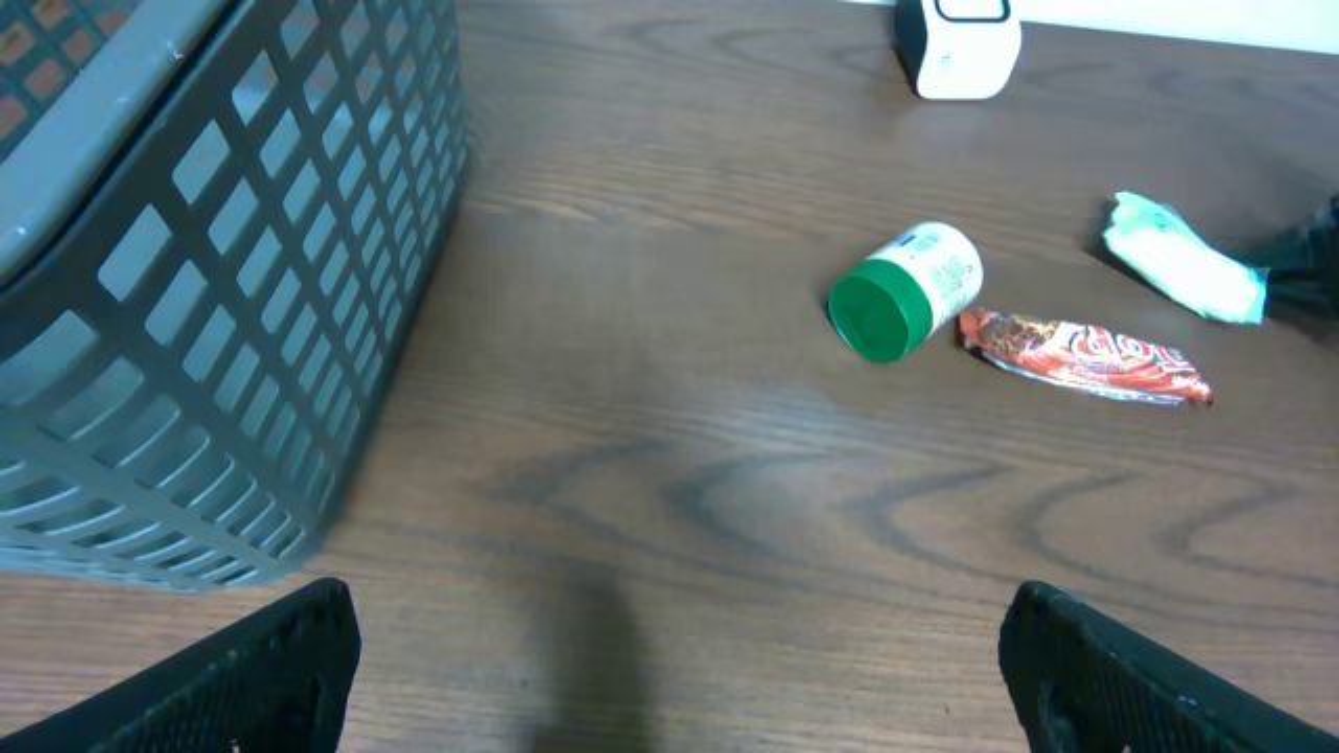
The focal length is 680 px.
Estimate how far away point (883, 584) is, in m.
0.392
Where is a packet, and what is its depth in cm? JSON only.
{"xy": [1068, 354], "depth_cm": 45.6}
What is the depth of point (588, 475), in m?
0.411
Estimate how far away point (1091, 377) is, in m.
0.456
